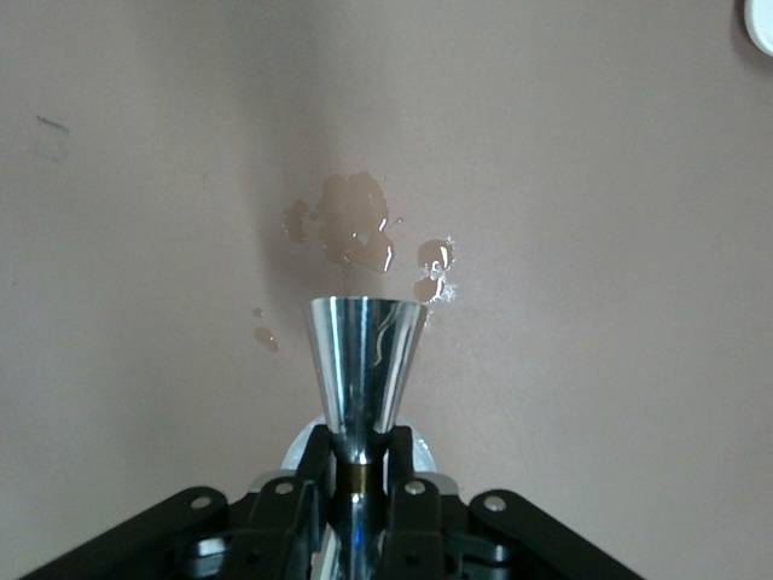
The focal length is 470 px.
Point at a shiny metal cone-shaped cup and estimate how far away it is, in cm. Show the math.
Pixel: (364, 338)
Opposite edges: (366, 297), (366, 463)
Size in the image = 463 − 297 = 166 px
True size ≈ 5.1 cm
Distance from the camera = focal length × true size / size in the image = 470 × 5.1 / 166 = 14.4 cm
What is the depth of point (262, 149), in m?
0.30
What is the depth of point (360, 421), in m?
0.14
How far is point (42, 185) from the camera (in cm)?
30.8
